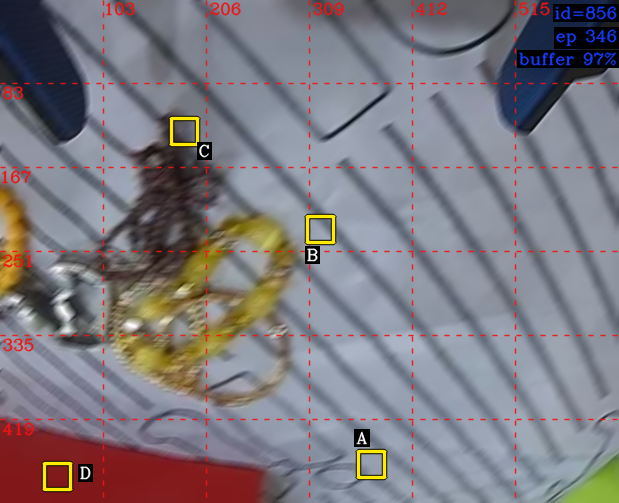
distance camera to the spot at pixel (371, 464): 10.0 in
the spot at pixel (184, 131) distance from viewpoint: 6.4 in
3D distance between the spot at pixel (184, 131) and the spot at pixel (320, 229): 2.3 in
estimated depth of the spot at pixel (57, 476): 8.9 in
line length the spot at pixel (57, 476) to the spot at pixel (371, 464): 6.7 in
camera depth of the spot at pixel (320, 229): 7.2 in
